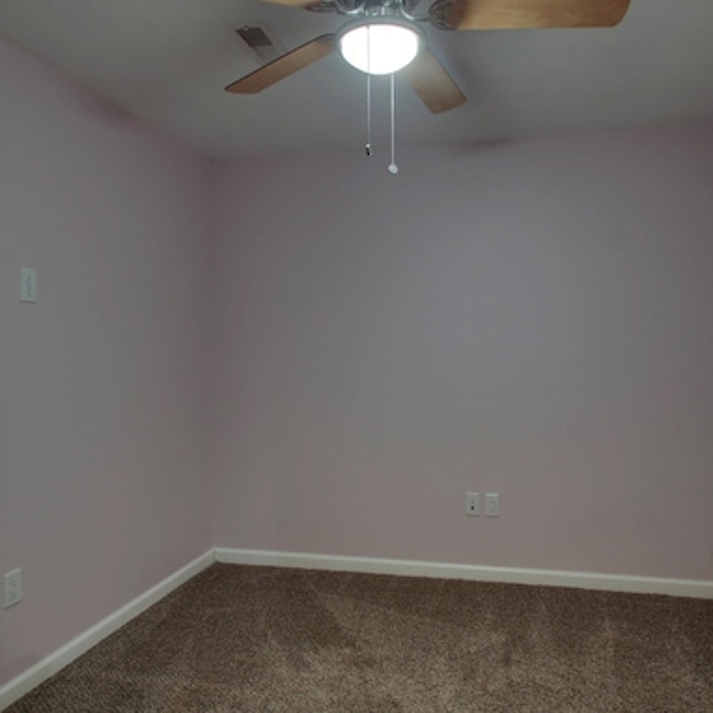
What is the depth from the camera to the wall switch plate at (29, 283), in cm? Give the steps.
Edge pixels: (28, 267), (28, 302)
Actual size across the line of sight: about 12.4 cm
Size in pixels = 302 - 267 = 35 px
Focal length: about 580 px
Depth = focal length * actual size / size in pixels = 580 * 12.4 / 35 = 205.5 cm
